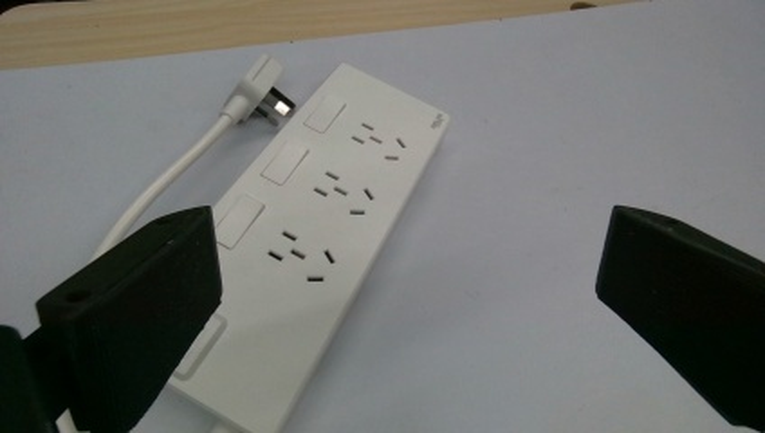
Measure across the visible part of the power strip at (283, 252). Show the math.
Actual size ≈ 20.6 cm
Edges: (201, 402), (378, 81)
Size in pixels = √((378 − 201)² + (402 − 81)²) = 367 px
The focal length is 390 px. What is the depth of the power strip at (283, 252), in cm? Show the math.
Depth = focal length × actual size / size in pixels = 390 × 20.6 / 367 = 21.9 cm
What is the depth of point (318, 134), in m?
0.232
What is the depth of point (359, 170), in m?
0.226
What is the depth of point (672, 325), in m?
0.077
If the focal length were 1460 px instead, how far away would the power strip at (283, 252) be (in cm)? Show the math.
Depth = focal length × actual size / size in pixels = 1460 × 20.6 / 367 = 82.0 cm
